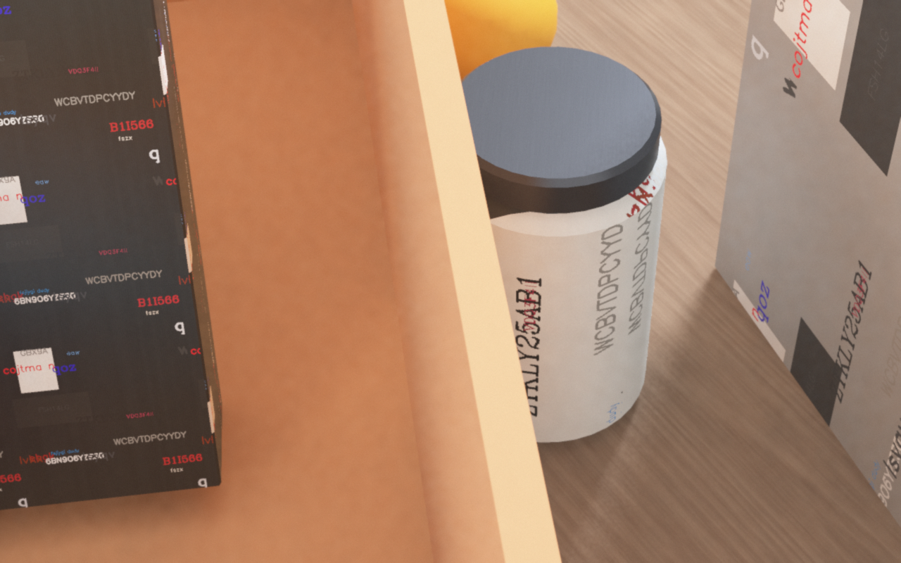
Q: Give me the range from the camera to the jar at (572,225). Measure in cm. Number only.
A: 52.9
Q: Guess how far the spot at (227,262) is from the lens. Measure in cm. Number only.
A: 67.2
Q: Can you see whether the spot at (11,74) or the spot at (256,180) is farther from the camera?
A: spot at (256,180)
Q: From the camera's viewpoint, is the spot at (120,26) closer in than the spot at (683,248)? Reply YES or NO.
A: YES
